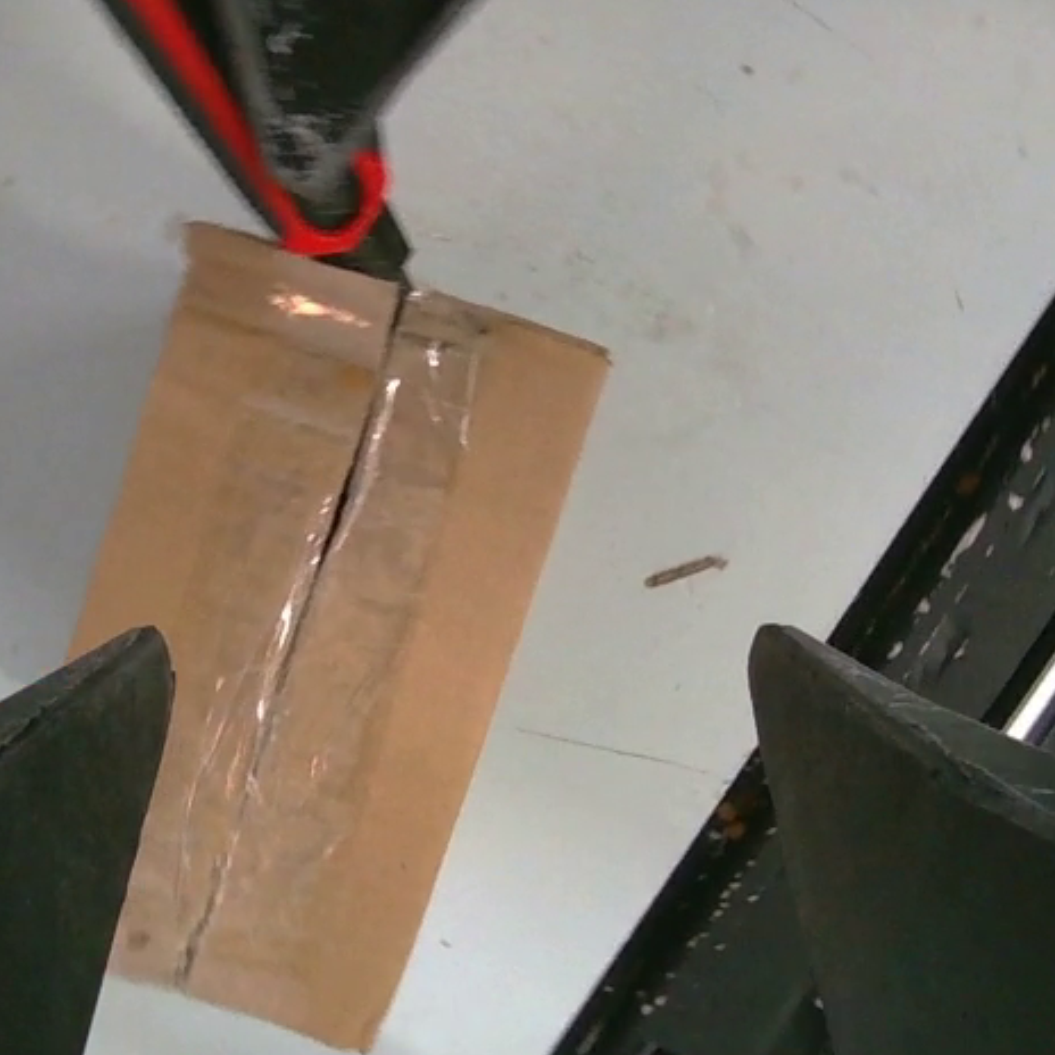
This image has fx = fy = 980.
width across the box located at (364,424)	3.8 inches
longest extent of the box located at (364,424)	6.6 inches
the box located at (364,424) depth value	8.6 inches
